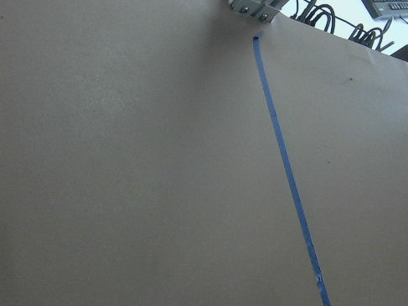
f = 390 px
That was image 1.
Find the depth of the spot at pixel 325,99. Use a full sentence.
The depth of the spot at pixel 325,99 is 51.8 centimetres.

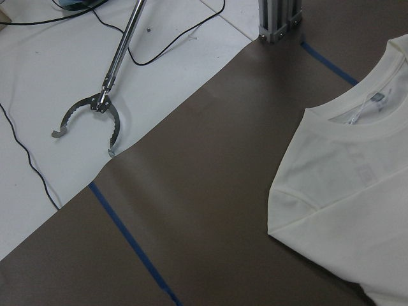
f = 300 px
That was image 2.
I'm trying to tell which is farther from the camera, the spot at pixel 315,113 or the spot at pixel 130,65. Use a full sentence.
Comparing the spot at pixel 130,65 and the spot at pixel 315,113, the more distant object is the spot at pixel 130,65.

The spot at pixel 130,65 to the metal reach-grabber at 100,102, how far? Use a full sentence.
The distance of the spot at pixel 130,65 from the metal reach-grabber at 100,102 is about 11.5 centimetres.

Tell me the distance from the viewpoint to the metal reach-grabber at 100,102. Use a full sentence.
Looking through the camera, the metal reach-grabber at 100,102 is about 61.4 centimetres away.

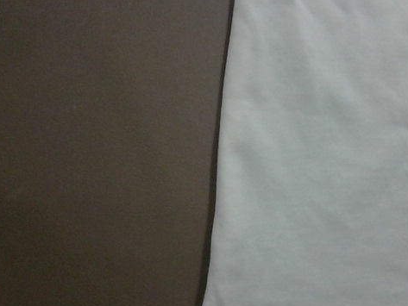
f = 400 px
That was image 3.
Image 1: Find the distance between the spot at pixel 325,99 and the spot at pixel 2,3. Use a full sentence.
distance from the spot at pixel 325,99 to the spot at pixel 2,3 is roughly 38.5 centimetres

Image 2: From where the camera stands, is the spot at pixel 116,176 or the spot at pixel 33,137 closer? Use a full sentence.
Between the spot at pixel 116,176 and the spot at pixel 33,137, the lens is nearest to the spot at pixel 116,176.

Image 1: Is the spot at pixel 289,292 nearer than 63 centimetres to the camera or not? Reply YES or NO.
YES.

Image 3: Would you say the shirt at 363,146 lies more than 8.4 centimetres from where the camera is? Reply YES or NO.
YES.

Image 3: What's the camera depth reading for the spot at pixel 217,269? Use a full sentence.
The estimated depth of the spot at pixel 217,269 from the camera is 16.6 centimetres.

